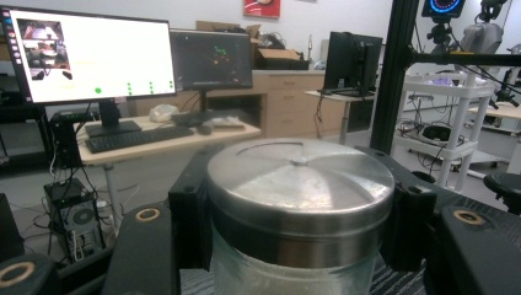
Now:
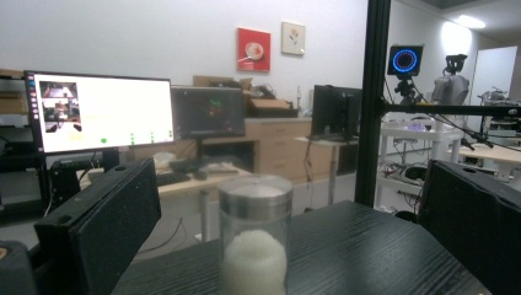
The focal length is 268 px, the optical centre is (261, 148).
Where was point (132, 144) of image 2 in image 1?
[129, 95]
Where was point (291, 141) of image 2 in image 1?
[301, 96]
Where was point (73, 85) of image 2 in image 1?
[56, 25]
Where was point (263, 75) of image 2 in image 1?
[272, 22]
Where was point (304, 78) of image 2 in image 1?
[316, 26]
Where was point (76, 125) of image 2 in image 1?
[66, 73]
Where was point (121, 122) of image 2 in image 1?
[115, 70]
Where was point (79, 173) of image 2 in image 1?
[75, 126]
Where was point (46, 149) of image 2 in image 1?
[34, 99]
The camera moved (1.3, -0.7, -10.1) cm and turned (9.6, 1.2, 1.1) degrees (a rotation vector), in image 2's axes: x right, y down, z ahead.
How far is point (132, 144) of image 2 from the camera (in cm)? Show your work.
Same point in image 1: (129, 95)
Lens distortion: small
With the camera's turn undone = (129, 95) rotated by (-9.6, -1.2, -1.1) degrees = (124, 143)
Parallax in x = 124 - 132 = -8 px, too small to triangulate
Depth ≈ 134.1 cm
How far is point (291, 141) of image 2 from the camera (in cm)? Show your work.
Same point in image 1: (301, 96)
Lens distortion: small
With the camera's turn undone = (301, 96) rotated by (-9.6, -1.2, -1.1) degrees = (294, 141)
Parallax in x = 294 - 291 = 3 px, too small to triangulate
Depth ≈ 314.8 cm
